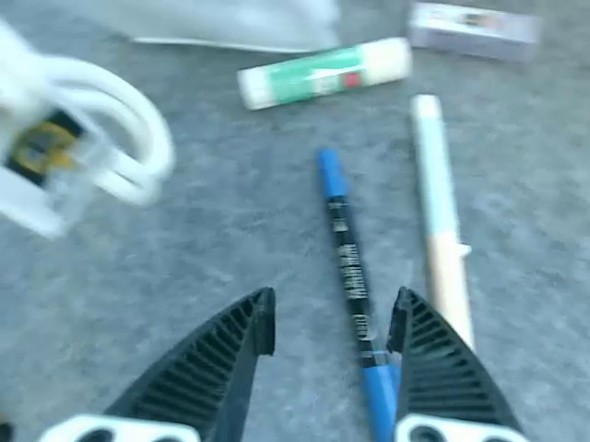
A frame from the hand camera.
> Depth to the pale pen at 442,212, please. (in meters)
Roughly 0.185 m from the viewpoint.
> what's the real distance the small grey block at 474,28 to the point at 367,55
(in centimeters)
roughly 5.1 cm
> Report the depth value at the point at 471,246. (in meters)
Approximately 0.188 m.
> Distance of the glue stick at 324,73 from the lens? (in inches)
The glue stick at 324,73 sits about 7.8 in away.
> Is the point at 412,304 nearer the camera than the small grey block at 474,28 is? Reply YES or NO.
YES
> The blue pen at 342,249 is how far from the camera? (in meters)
0.189 m, roughly.
